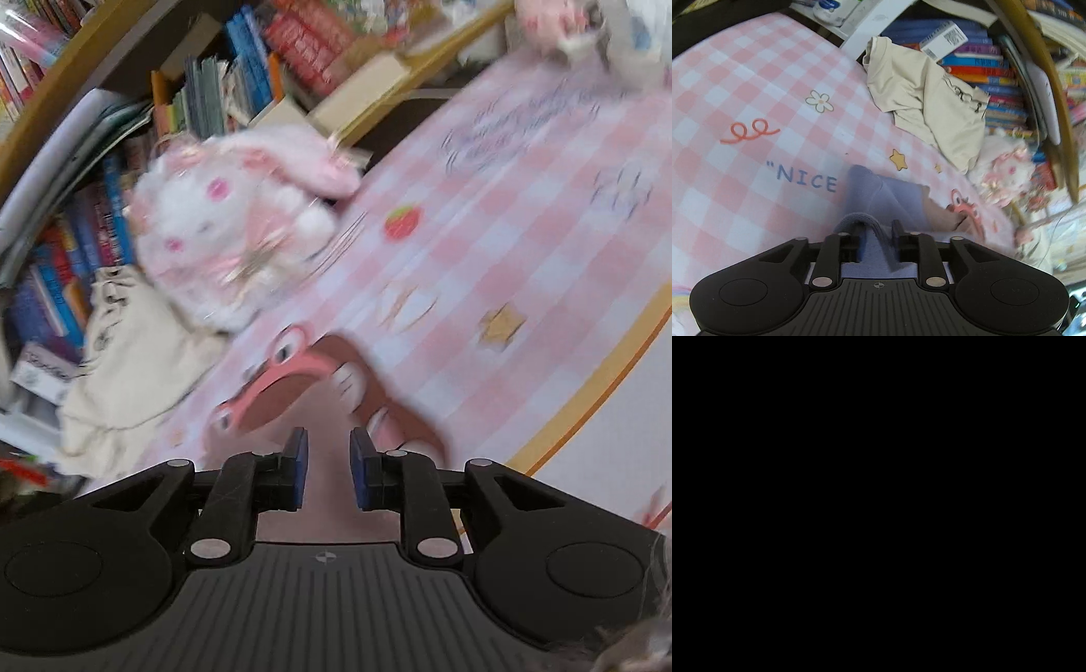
### Please tell me the depth of the pink checked bed sheet near (749, 90) as seen from the camera. Answer in a sentence.
I'd say 0.169 metres.

### What distance separates the crumpled cream garment near (926, 103) from the camera? Tell me briefly.
0.333 metres.

### How far does the point at (918, 182) lie from the point of view of this shot? Answer in a sentence.
It's about 0.296 metres away.

### please estimate depth for the point at (1044, 135)
Tell me briefly.
0.367 metres.

### For this image, determine the depth of the point at (783, 46). Answer in a sentence.
I'd say 0.225 metres.

### Which would the camera see as farther away: the point at (863, 162) or the point at (729, 265)? Answer in a sentence.
I'd go with the point at (863, 162).

### Please compute the straight-line distance between the pink checked bed sheet near (749, 90) and the point at (1044, 135). Tell me briefly.
roughly 0.609 metres

